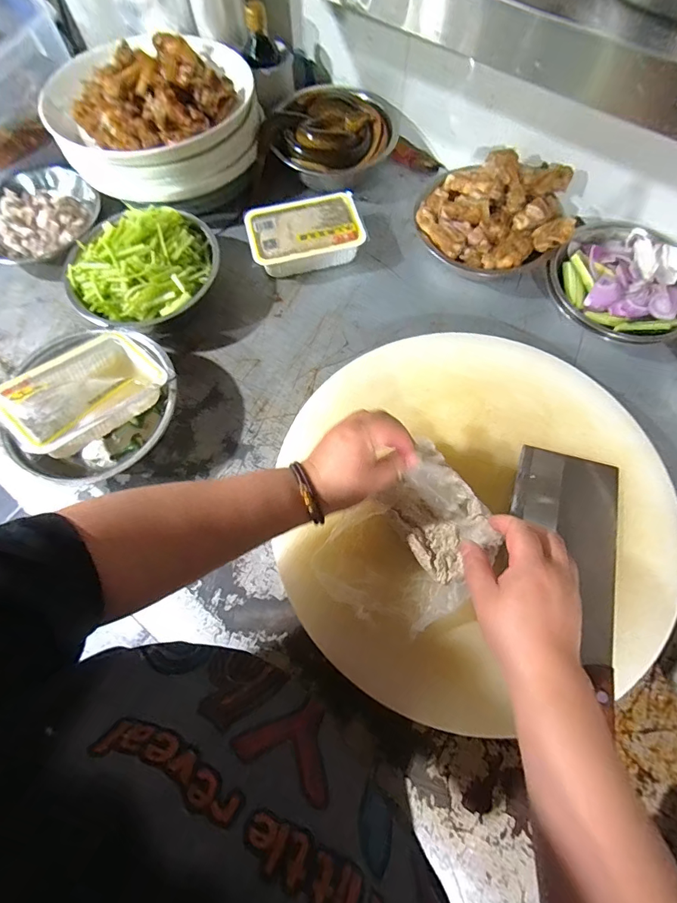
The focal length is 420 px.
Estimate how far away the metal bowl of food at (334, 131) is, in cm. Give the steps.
Edges: (274, 138), (398, 138)
True size ≈ 19.7 cm
Apparent size = 398 - 274 = 124 px
Distance = focal length · true size / apparent size = 420 · 19.7 / 124 = 66.7 cm
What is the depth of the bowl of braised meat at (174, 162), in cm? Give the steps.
Edges: (39, 116), (261, 116)
True size ≈ 32.7 cm
Apparent size = 261 - 39 = 222 px
Distance = focal length · true size / apparent size = 420 · 32.7 / 222 = 61.9 cm
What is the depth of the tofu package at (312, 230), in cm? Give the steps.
Edges: (249, 249), (363, 225)
True size ≈ 17.0 cm
Apparent size = √((363 - 249)² + (249 - 225)²) = 116 px
Distance = focal length · true size / apparent size = 420 · 17.0 / 116 = 61.6 cm
